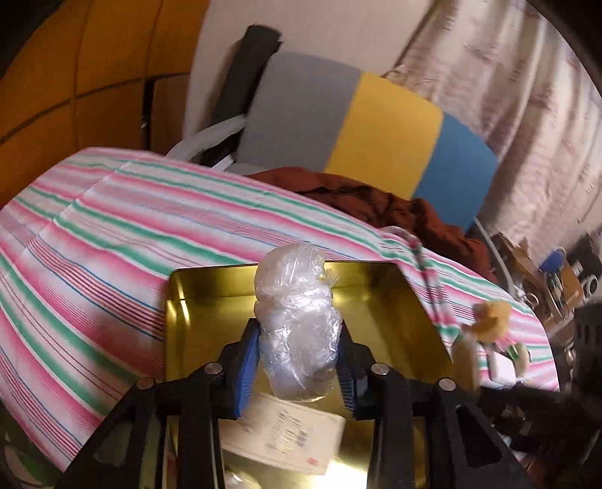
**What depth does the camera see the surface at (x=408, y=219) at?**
roughly 71.8 cm

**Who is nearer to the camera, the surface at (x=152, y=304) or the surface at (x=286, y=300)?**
the surface at (x=286, y=300)

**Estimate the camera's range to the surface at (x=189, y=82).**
roughly 90.3 cm

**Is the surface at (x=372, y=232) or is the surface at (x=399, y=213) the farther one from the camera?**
the surface at (x=399, y=213)

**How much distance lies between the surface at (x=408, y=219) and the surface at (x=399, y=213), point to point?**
roughly 4.0 cm

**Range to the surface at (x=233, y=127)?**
roughly 73.2 cm

